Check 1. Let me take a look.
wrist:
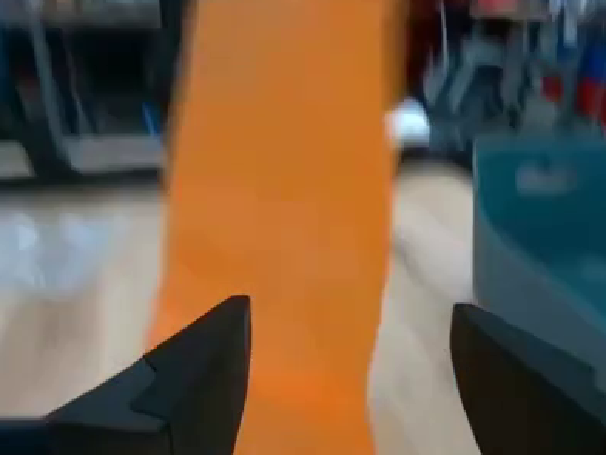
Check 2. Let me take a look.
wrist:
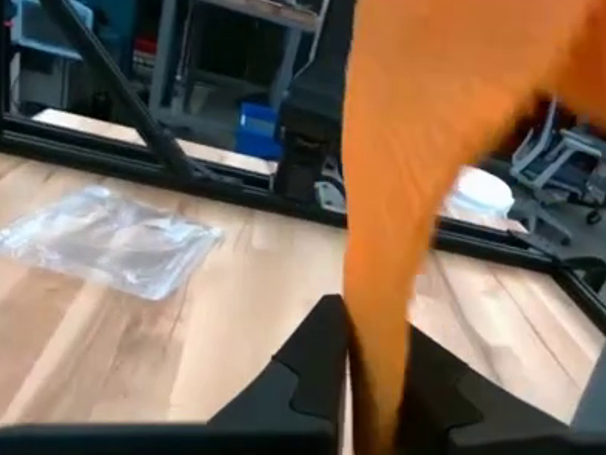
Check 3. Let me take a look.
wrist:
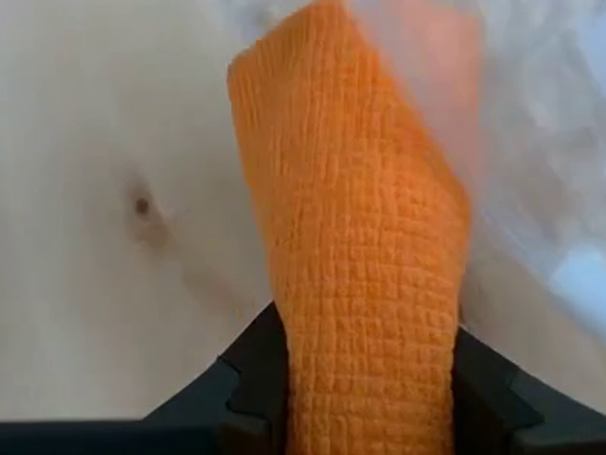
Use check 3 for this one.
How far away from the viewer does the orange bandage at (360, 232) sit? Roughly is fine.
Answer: about 8 cm
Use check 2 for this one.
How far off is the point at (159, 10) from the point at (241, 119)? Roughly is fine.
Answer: about 66 cm
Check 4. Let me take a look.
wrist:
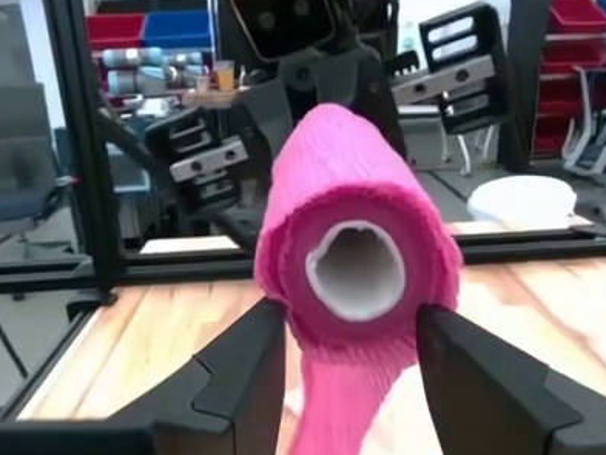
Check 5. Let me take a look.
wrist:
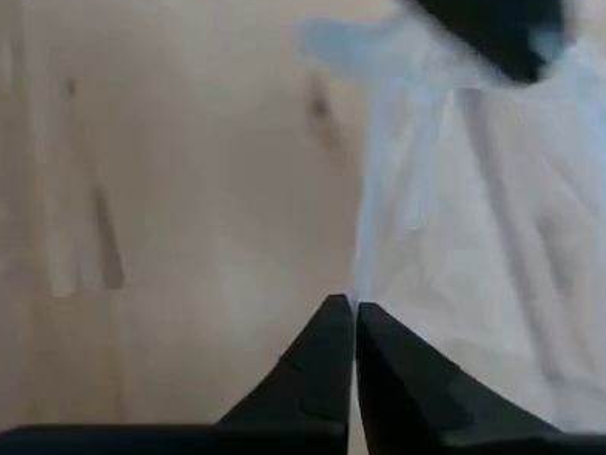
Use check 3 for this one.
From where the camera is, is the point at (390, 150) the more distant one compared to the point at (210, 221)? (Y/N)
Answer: N
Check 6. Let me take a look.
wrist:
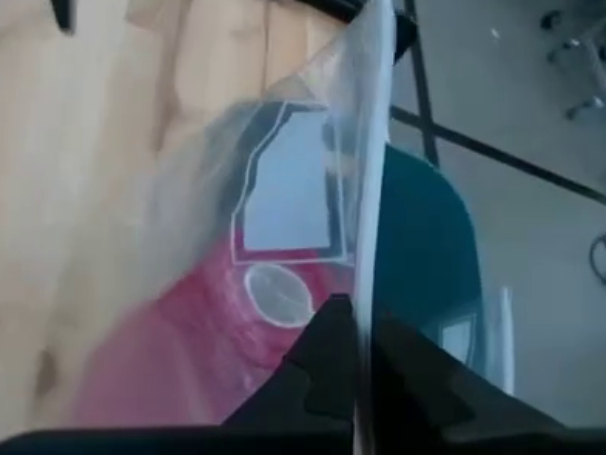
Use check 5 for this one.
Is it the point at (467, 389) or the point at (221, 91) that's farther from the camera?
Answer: the point at (221, 91)
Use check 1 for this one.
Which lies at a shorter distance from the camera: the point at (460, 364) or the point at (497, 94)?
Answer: the point at (460, 364)
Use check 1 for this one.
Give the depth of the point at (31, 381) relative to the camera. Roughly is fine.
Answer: about 32 cm
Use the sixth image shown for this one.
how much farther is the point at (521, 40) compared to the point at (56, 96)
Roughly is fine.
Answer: about 231 cm
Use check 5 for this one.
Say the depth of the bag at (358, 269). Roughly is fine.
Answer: about 15 cm
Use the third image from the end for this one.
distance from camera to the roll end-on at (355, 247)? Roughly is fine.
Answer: about 11 cm
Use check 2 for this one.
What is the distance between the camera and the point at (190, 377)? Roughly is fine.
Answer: about 34 cm
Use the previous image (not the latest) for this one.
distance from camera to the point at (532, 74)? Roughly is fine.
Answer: about 8 cm
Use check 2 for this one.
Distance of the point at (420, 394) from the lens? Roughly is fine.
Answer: about 7 cm
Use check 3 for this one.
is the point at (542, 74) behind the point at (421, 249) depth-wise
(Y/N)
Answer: Y
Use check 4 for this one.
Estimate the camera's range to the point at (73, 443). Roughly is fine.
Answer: about 3 cm
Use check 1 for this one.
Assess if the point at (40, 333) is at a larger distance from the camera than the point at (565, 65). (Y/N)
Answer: N
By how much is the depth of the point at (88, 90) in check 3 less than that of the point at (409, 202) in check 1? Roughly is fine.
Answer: 43 cm
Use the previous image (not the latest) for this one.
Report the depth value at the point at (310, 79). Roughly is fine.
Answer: about 16 cm
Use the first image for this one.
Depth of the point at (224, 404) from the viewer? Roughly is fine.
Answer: about 8 cm
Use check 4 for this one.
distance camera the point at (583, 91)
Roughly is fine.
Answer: about 344 cm
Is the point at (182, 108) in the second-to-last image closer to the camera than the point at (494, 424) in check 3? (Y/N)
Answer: N
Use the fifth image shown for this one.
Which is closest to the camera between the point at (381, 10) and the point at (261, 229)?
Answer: the point at (261, 229)
